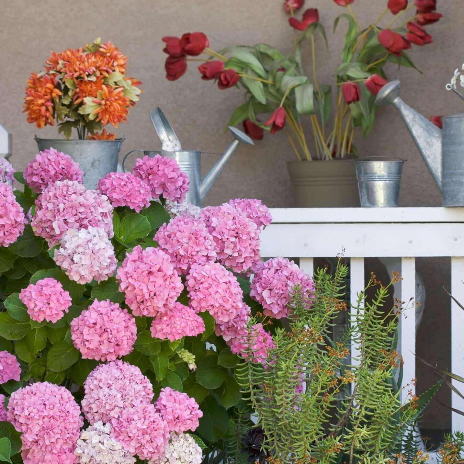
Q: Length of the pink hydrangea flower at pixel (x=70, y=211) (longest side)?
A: approximately 0.7ft
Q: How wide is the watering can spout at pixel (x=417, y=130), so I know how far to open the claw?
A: approximately 0.3ft
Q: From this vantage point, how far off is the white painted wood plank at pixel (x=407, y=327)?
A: approximately 11.2ft
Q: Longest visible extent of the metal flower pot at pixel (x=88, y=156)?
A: approximately 0.9ft
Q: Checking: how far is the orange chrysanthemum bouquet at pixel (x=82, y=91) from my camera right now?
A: approximately 10.0ft
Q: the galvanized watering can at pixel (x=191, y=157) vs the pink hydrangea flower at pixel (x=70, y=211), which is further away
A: the galvanized watering can
